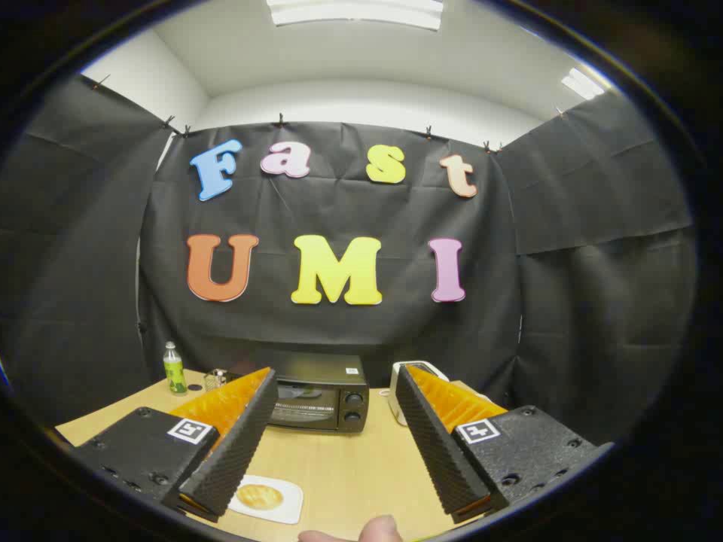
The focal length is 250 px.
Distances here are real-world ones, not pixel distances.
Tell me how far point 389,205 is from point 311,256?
42.6 centimetres

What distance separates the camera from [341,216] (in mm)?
1003

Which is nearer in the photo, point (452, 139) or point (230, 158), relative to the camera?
point (230, 158)

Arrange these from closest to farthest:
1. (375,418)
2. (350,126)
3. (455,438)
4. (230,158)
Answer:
(455,438) < (375,418) < (230,158) < (350,126)

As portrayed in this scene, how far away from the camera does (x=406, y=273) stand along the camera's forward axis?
38.73 inches

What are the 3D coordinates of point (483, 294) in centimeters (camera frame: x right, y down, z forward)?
(55.4, 11.6, 101.1)

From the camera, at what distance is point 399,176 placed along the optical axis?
1.068 metres

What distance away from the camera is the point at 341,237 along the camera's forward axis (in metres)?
0.989

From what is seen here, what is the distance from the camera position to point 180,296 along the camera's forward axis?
80.1 cm

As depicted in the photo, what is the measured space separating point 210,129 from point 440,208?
1.294 metres

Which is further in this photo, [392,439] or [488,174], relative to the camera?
[488,174]

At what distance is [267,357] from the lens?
0.612 metres

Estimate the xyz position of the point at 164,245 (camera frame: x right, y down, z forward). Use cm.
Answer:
(-83.4, -13.7, 80.2)

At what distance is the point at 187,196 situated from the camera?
2.901ft

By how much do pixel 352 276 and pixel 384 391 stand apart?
1.663 feet

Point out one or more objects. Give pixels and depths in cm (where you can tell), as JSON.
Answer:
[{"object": "black toaster oven", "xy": [320, 394], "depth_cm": 47.3}, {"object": "green bottle", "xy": [175, 369], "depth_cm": 51.8}, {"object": "white plate", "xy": [287, 506]}, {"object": "bench", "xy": [349, 467]}]

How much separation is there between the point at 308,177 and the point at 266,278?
1.763 ft

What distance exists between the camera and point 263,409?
98 millimetres
